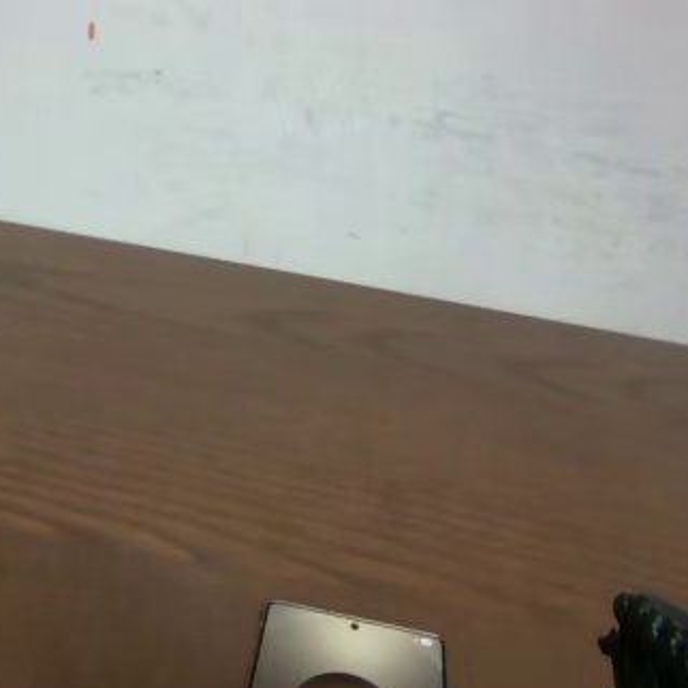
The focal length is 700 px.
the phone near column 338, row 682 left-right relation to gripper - right
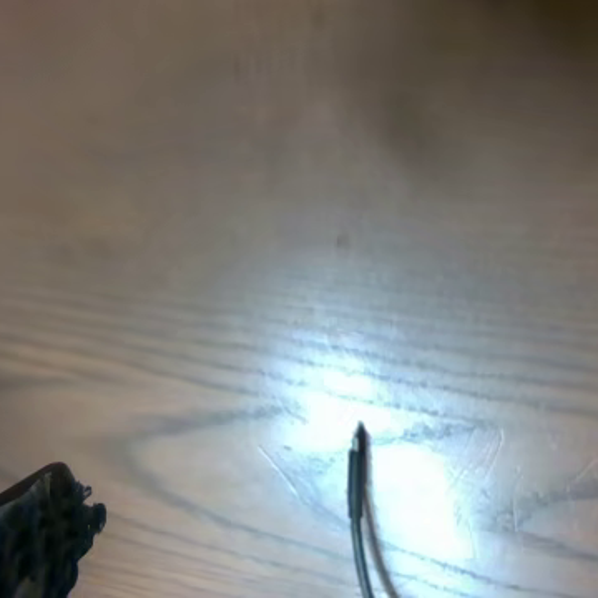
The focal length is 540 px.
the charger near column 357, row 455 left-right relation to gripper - right
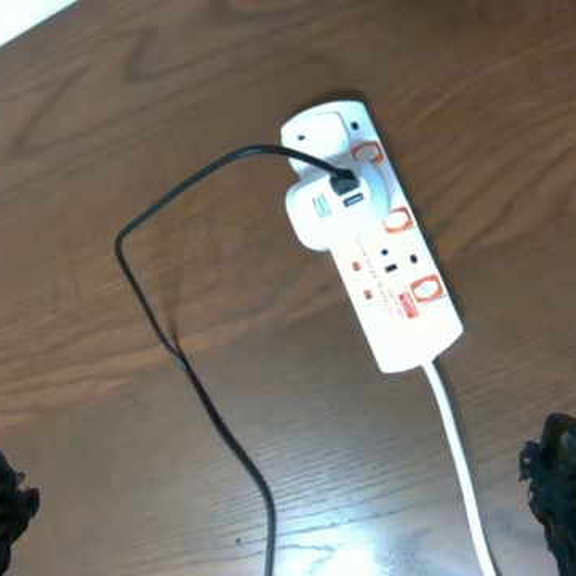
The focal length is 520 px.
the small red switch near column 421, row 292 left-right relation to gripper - right
